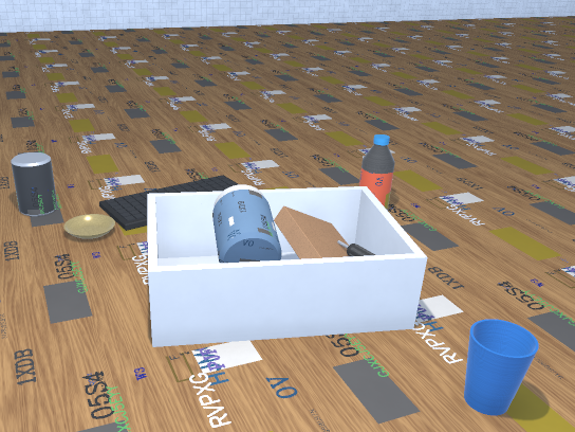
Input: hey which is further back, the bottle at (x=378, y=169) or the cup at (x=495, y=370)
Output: In this photo, of the bottle at (x=378, y=169) and the cup at (x=495, y=370), the more distant one is the bottle.
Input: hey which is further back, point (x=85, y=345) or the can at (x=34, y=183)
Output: In this photo, of point (x=85, y=345) and the can at (x=34, y=183), the more distant one is the can at (x=34, y=183).
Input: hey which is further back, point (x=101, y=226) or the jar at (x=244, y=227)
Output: In this photo, of point (x=101, y=226) and the jar at (x=244, y=227), the more distant one is point (x=101, y=226).
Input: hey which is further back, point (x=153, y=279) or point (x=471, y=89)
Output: In this photo, of point (x=153, y=279) and point (x=471, y=89), the more distant one is point (x=471, y=89).
